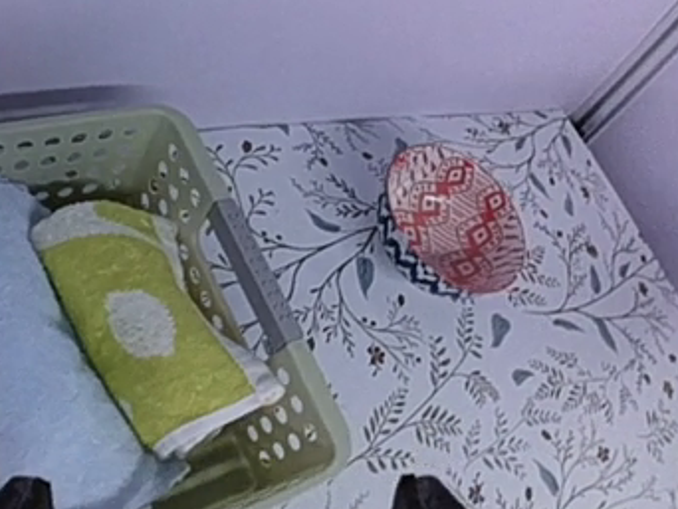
(1) Need depth of the spot at pixel (502, 8) from the camera.
a. 19.2 in
b. 40.0 in
c. 4.5 in
d. 9.3 in
Solution: a
(2) If I'm looking through this camera, how far away is the spot at pixel (391, 4)?
a. 9.4 in
b. 16.7 in
c. 2.9 in
d. 5.2 in
Solution: b
(3) What's the distance from my viewpoint to the spot at pixel (70, 414)?
a. 10.4 in
b. 6.8 in
Solution: a
(4) What distance separates the spot at pixel (502, 8) from the spot at pixel (391, 4)?
a. 2.1 in
b. 4.5 in
c. 1.0 in
Solution: b
(5) I want to know how far the spot at pixel (298, 66) is from the camera.
a. 25.0 in
b. 17.4 in
c. 35.9 in
d. 12.1 in
Solution: b
(6) I'm trying to figure out if the spot at pixel (595, 50) or the spot at pixel (421, 292) is closer to the camera. Which?
a. the spot at pixel (595, 50)
b. the spot at pixel (421, 292)
Solution: b
(7) What depth does the camera see the spot at pixel (123, 272) at?
a. 33.8 in
b. 20.1 in
c. 7.1 in
d. 11.9 in
Solution: d
(8) Not the pixel distance, the real one: how far is the spot at pixel (421, 292) from the spot at pixel (595, 50)?
a. 13.4 in
b. 8.8 in
c. 5.8 in
Solution: a
